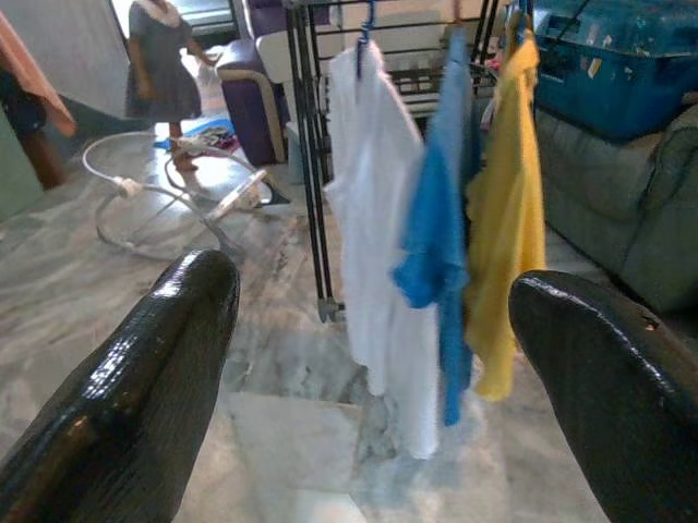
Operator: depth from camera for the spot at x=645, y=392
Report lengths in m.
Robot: Looks like 0.063 m.
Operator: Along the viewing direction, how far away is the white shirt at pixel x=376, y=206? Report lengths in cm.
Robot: The white shirt at pixel x=376, y=206 sits about 59.1 cm away.
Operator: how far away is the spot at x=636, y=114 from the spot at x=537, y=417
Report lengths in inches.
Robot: I get 28.0 in.
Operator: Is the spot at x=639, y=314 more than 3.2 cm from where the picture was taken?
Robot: Yes.
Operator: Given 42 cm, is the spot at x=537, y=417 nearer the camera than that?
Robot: No.
